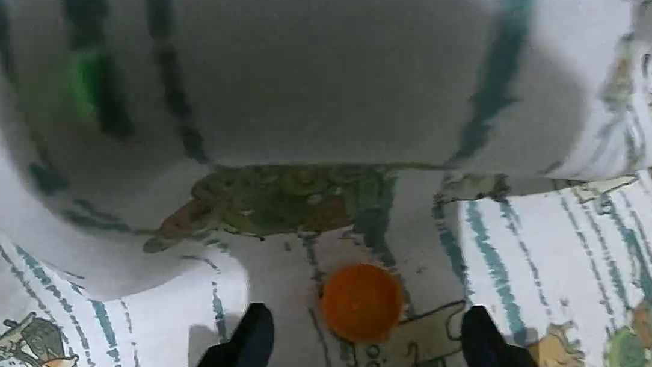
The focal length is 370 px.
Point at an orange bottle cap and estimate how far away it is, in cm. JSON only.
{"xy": [361, 302], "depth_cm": 13.9}
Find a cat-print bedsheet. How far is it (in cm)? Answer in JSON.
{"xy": [547, 271], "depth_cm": 15.4}
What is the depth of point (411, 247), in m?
0.160
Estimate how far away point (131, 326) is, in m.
0.143
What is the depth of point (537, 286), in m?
0.151
